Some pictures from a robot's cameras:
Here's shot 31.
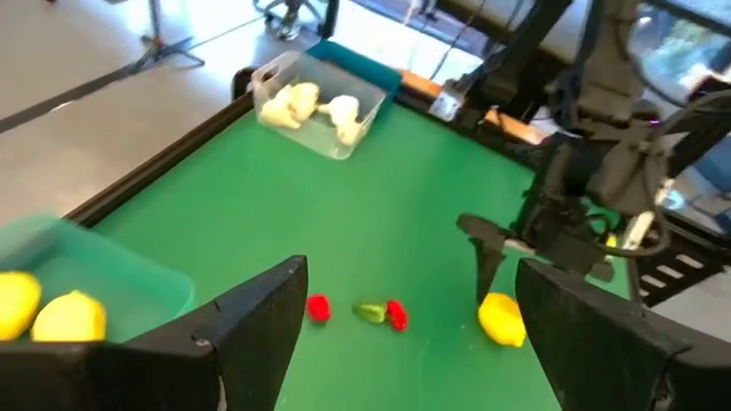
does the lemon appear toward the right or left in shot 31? left
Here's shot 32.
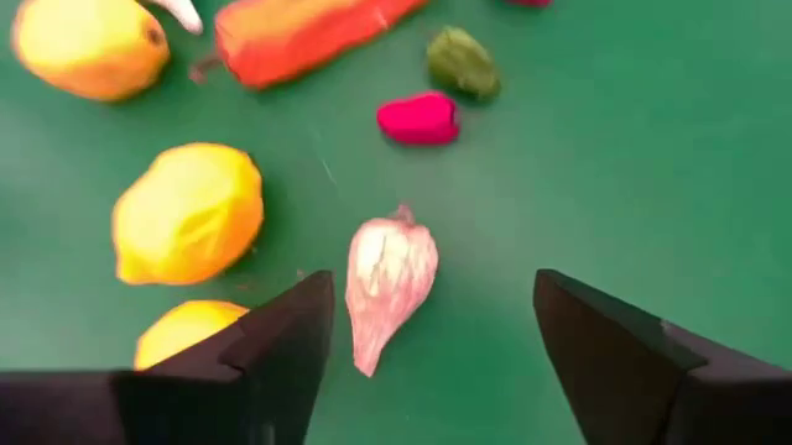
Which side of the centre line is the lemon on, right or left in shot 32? left
